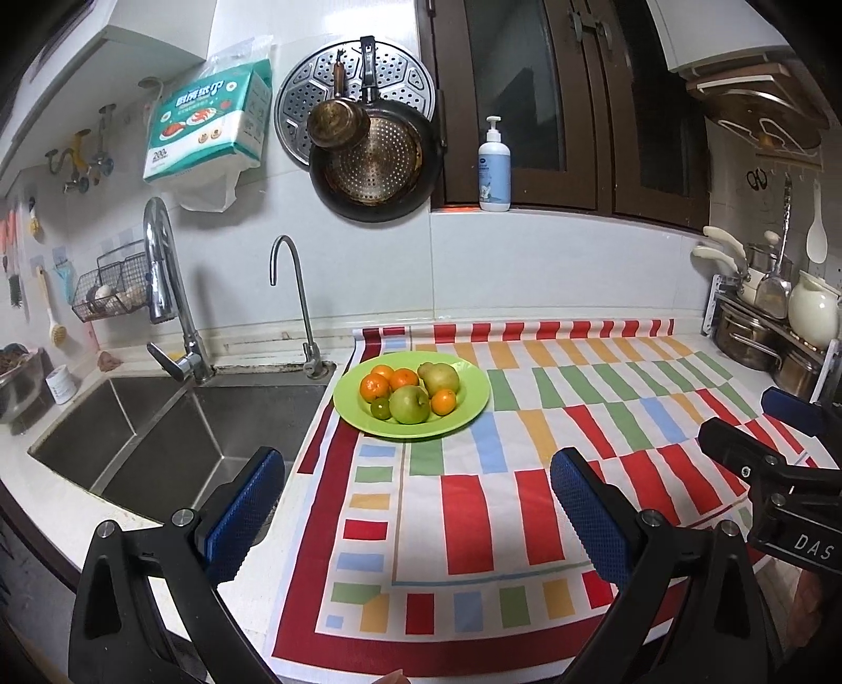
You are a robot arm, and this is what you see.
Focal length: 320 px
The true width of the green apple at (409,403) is 0.050m.
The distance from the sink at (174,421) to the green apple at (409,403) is 0.455m.
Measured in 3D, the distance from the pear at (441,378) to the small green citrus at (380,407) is 0.090m.
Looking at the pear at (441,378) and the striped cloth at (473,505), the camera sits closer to the striped cloth.
